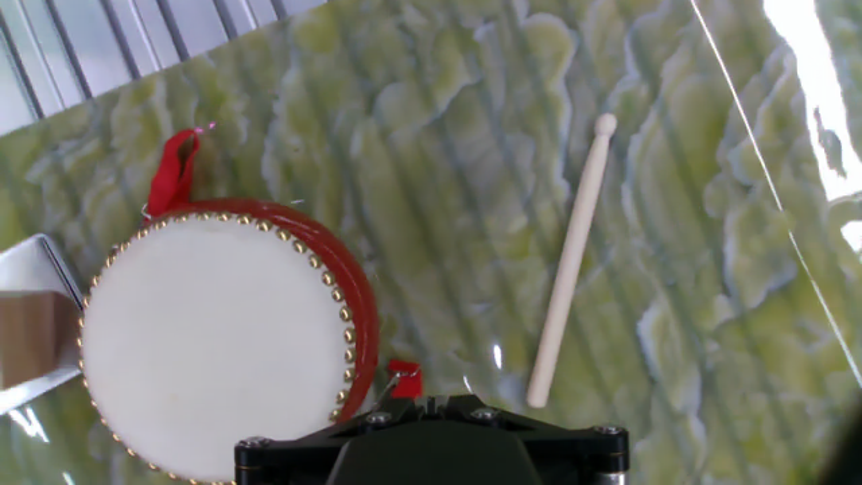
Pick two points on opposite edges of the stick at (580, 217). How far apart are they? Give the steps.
Real size ~ 22.7 cm
Endpoints: (534, 407), (607, 113)
Size in the image = sqrt((607 - 534)**2 + (407 - 113)**2) = 303 px
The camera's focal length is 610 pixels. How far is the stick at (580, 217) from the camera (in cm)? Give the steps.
Distance from the camera = focal length * real size / size in the image = 610 * 22.7 / 303 = 45.7 cm
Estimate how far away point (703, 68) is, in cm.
45.7
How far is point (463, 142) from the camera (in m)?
0.462
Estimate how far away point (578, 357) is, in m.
0.473
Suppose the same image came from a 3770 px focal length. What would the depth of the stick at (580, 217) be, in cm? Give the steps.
Distance from the camera = focal length * real size / size in the image = 3770 * 22.7 / 303 = 282.4 cm
